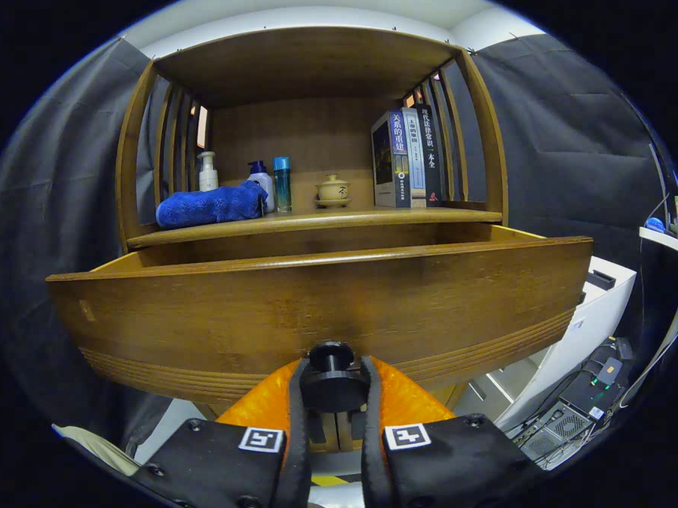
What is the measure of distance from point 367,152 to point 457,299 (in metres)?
0.578

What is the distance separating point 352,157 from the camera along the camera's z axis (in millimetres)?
605

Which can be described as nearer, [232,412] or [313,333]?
[232,412]

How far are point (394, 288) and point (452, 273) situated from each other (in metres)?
0.039

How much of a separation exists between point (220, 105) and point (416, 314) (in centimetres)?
74.2

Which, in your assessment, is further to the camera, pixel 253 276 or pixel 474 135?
pixel 474 135

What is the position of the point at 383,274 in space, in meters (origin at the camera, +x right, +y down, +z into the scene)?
(0.025, 0.013, 0.133)

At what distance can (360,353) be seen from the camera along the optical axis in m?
0.146

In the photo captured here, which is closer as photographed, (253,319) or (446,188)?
(253,319)

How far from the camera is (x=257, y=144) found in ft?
1.878

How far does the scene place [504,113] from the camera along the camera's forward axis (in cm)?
80.8

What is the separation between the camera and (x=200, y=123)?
1.587ft

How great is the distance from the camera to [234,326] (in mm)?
132

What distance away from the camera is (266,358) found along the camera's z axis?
13.9 centimetres

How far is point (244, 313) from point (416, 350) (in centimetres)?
11.7

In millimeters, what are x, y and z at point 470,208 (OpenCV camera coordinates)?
(230, -92, 372)

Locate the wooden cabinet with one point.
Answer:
[314, 68]

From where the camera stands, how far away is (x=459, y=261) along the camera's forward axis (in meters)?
0.136
